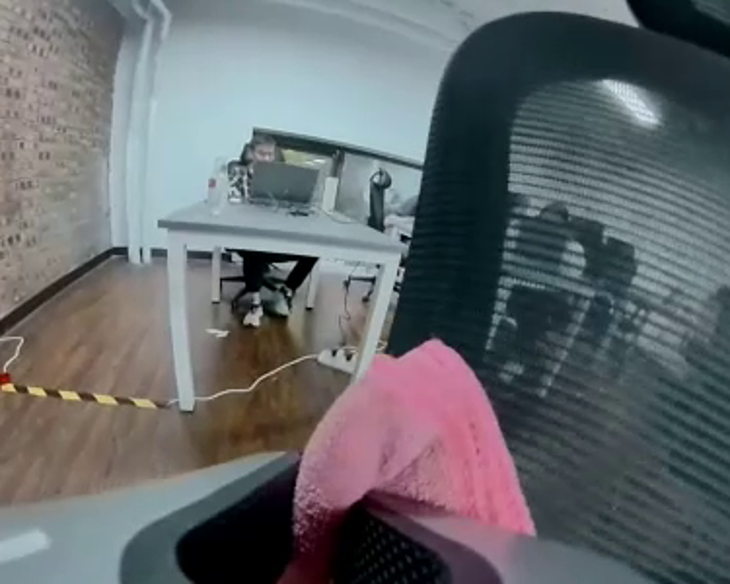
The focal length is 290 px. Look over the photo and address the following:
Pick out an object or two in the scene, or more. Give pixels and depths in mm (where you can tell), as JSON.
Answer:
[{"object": "white bench", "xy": [279, 224]}, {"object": "pink cloth", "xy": [417, 429], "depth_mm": 93}]

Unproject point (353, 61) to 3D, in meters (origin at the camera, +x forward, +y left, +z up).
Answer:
(2.312, 0.050, 2.073)

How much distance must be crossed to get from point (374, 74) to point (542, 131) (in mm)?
3003

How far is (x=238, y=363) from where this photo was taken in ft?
4.343

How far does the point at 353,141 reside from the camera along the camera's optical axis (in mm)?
2605

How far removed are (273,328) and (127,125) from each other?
2.248m

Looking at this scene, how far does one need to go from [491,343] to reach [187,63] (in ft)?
9.813

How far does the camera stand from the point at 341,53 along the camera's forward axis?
2253mm

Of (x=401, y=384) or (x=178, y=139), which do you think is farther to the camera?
(x=178, y=139)

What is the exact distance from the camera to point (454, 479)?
88 mm

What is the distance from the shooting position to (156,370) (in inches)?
43.13

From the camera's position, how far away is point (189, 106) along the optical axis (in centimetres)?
199.7

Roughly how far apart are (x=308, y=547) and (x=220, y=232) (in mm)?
807

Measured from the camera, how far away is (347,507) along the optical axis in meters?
0.080

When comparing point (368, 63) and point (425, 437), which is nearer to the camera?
point (425, 437)

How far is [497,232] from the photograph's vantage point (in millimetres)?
114

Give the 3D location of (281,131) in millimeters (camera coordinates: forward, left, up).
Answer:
(2357, 696, 1417)

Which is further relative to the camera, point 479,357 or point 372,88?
point 372,88
